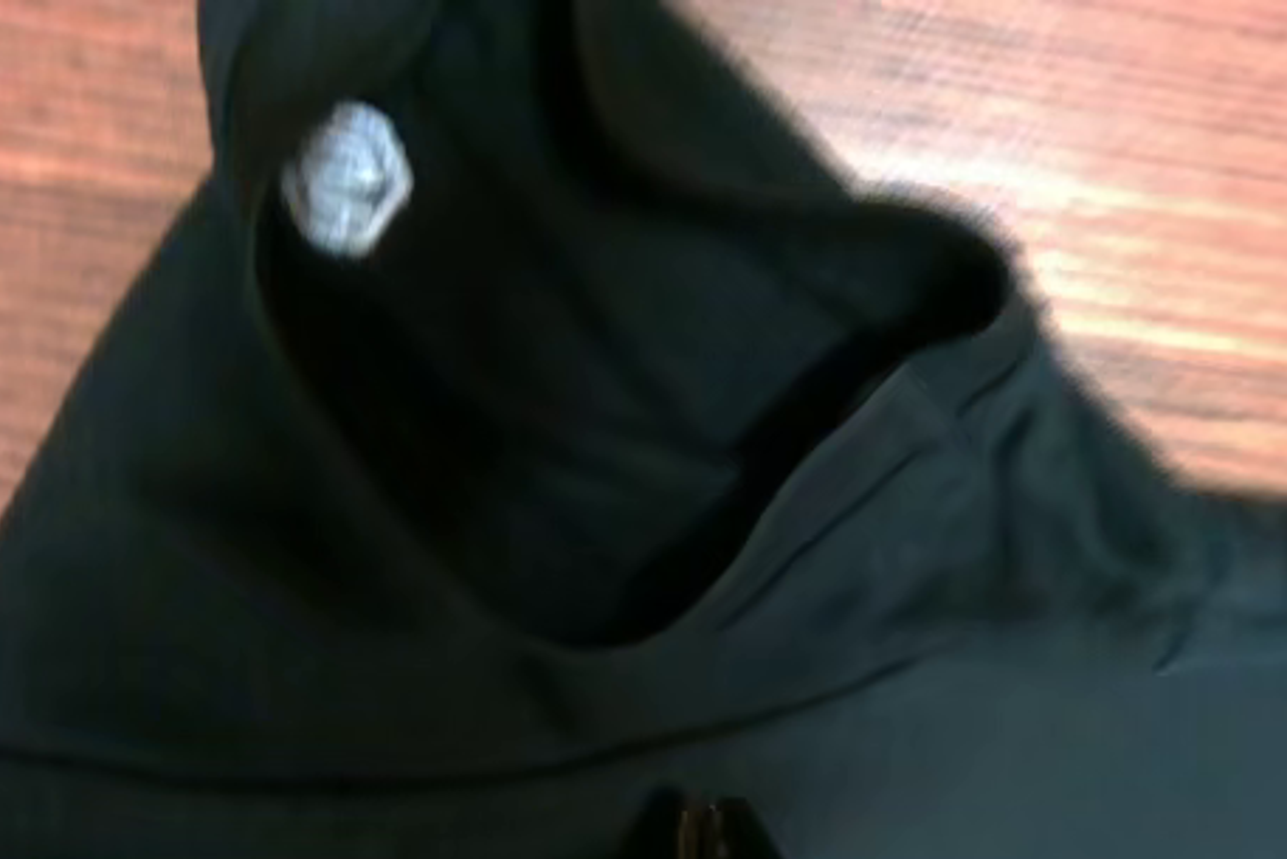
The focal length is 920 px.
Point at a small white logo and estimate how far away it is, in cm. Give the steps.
Pixel: (347, 178)
Edges: (307, 235), (394, 124)
Apparent span = √((394 - 307)² + (235 - 124)²) = 141 px
Actual span ≈ 2.0 cm
Distance from the camera = focal length · actual span / apparent span = 920 · 2.0 / 141 = 13.0 cm
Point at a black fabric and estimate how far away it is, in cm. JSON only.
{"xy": [1147, 733], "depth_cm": 15.7}
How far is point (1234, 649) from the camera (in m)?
0.154
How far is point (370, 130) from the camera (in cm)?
12.7
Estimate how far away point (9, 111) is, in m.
0.125
